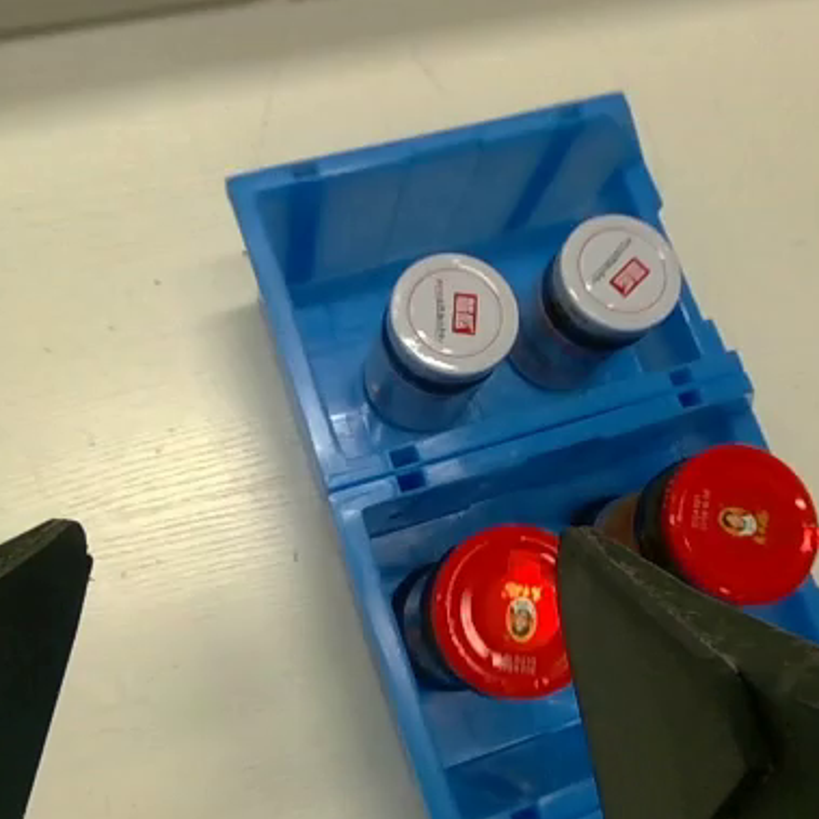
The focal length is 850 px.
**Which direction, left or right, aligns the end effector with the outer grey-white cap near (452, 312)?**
Right

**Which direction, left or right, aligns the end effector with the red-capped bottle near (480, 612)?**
Right

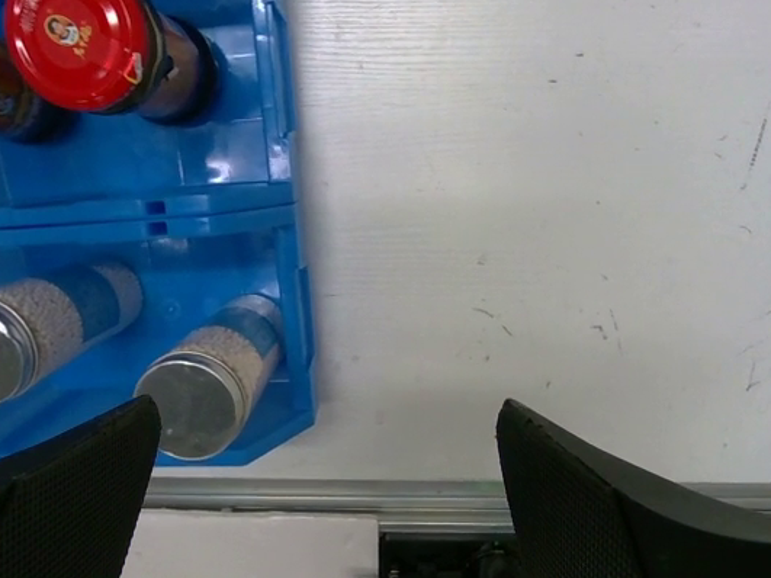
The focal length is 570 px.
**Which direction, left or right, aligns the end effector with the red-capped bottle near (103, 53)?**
Left

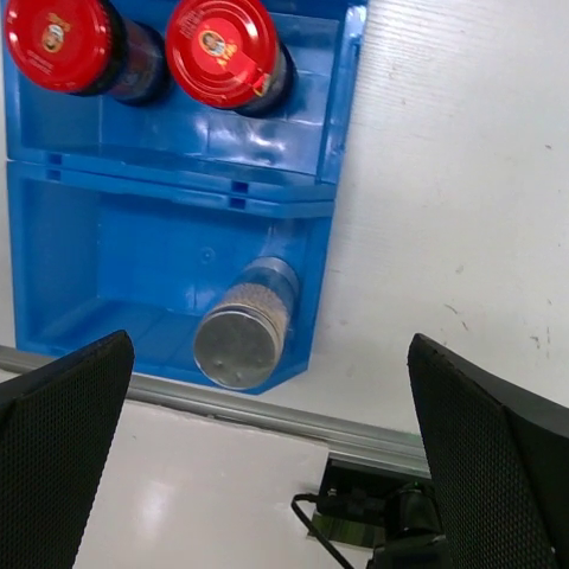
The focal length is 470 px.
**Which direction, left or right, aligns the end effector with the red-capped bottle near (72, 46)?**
Left

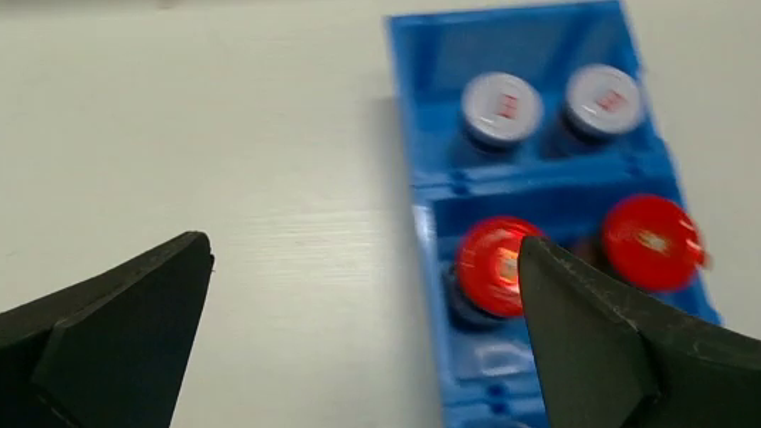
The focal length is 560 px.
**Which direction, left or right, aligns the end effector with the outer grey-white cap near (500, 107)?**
Right

